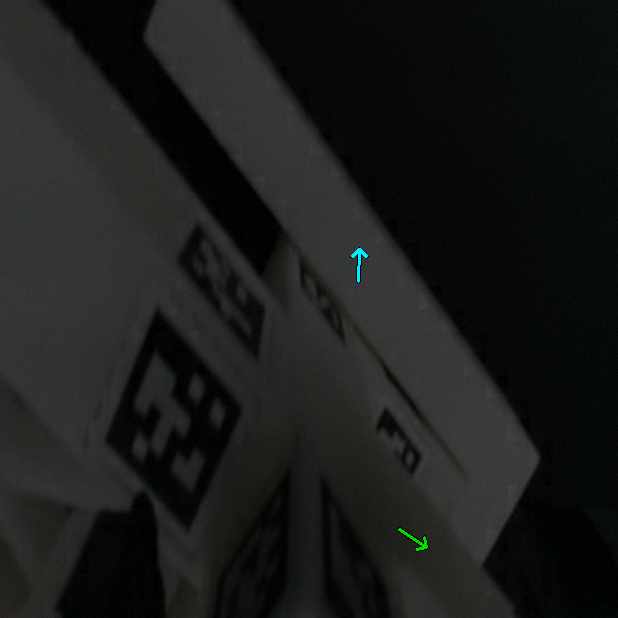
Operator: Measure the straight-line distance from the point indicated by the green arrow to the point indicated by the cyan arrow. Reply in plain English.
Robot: A straight line from the point indicated by the green arrow to the point indicated by the cyan arrow would be 71 millimeters long.
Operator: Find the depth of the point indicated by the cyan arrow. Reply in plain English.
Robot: The z-distance from the camera to the point indicated by the cyan arrow is 163 millimeters.
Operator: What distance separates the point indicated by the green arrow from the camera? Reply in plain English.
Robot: Measured from the camera, the point indicated by the green arrow is 111 millimeters away.
